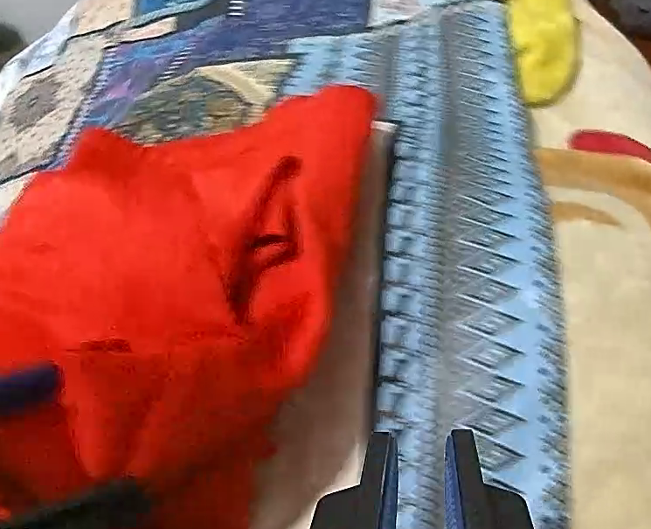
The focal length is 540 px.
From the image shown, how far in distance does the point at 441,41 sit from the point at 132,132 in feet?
0.890

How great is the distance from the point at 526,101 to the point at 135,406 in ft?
1.101

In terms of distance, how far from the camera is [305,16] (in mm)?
504

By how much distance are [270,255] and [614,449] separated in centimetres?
17.9

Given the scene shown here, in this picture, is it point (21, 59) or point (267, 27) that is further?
point (21, 59)

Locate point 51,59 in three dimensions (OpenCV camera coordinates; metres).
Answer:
(-0.452, -0.330, 0.739)

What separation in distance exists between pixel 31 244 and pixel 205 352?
0.173 m

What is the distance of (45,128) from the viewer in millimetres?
660

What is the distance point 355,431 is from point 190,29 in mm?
620

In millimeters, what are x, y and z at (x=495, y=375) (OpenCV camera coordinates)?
(70, 46, 212)

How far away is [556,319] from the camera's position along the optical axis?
21.3 centimetres

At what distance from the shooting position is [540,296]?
220mm

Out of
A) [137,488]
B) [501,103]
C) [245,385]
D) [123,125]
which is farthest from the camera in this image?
[123,125]

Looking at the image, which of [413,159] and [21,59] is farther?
[21,59]

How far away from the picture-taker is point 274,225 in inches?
10.51

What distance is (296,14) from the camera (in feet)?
1.680

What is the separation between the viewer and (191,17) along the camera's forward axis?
26.55 inches

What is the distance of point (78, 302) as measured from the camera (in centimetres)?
26.0

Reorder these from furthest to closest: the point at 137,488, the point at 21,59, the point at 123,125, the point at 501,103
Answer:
the point at 21,59
the point at 123,125
the point at 501,103
the point at 137,488

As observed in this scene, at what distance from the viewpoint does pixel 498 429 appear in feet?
0.655

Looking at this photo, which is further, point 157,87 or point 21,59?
point 21,59

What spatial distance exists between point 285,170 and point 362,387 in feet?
0.384

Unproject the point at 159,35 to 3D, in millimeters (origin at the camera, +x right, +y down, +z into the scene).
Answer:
(-243, -321, 684)
